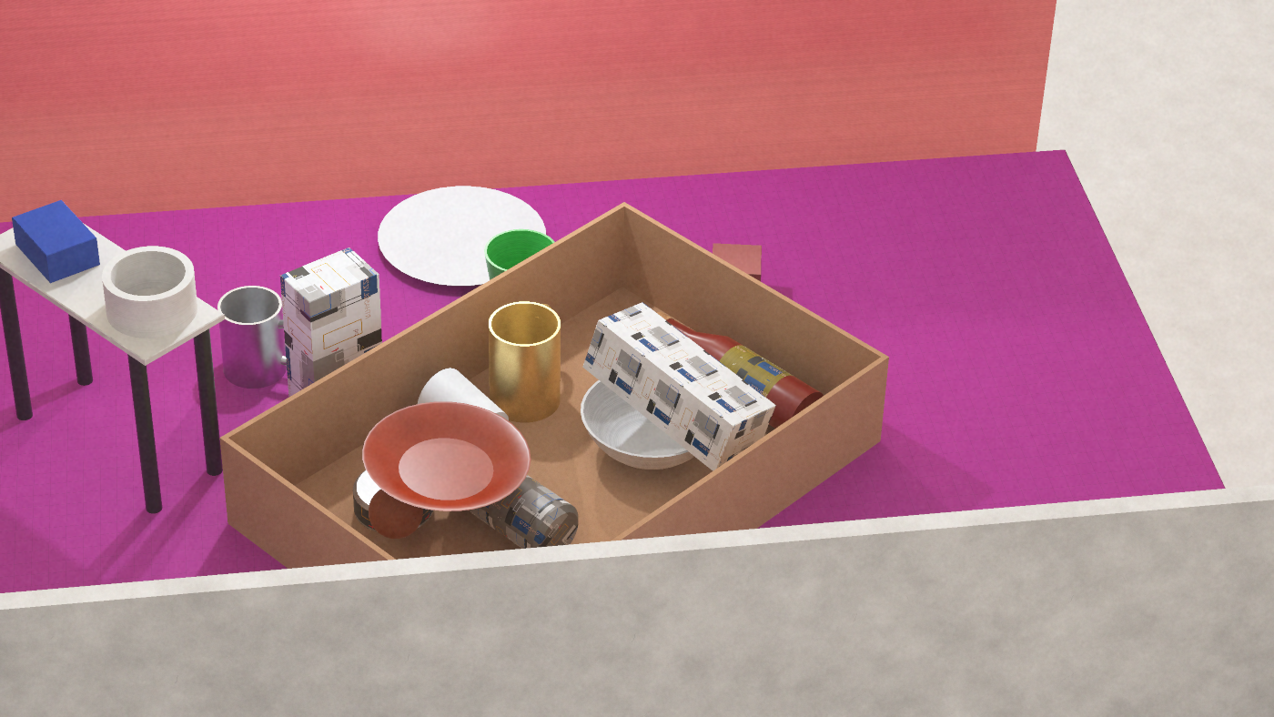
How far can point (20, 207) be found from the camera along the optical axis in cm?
351.1

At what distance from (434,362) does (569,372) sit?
6.57 inches

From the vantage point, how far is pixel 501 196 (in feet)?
11.140

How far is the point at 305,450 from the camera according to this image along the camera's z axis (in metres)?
2.974

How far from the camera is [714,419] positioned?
291.1cm

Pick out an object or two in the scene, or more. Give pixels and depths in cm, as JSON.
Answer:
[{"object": "mug", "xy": [252, 337], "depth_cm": 307.3}, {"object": "ball", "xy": [393, 516], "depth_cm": 285.3}]

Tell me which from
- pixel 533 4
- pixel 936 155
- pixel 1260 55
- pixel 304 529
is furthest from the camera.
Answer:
pixel 1260 55

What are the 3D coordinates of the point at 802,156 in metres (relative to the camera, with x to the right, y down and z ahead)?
(0.217, -0.265, 3.646)

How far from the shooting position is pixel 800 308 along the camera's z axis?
10.039 ft

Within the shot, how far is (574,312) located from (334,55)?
49.1 centimetres

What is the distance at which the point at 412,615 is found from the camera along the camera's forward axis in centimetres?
241.5

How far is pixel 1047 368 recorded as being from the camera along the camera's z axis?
3.179 metres

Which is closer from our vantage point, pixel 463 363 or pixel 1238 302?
pixel 463 363

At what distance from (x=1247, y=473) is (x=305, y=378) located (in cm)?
196.4

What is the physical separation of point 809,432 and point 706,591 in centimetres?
52.5

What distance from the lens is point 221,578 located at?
2.374 meters

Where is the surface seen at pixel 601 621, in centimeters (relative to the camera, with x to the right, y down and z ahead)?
(-3.1, 23.2, 245.3)

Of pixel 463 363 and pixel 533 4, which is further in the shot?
pixel 533 4
